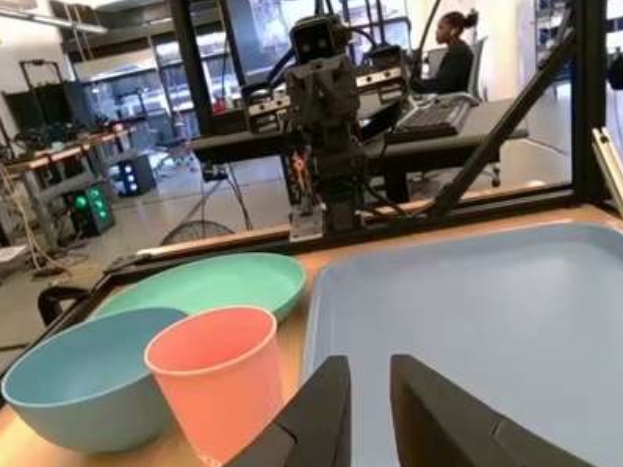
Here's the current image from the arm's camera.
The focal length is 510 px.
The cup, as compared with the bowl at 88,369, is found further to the right in the image.
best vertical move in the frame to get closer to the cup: down
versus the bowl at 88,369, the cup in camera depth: closer
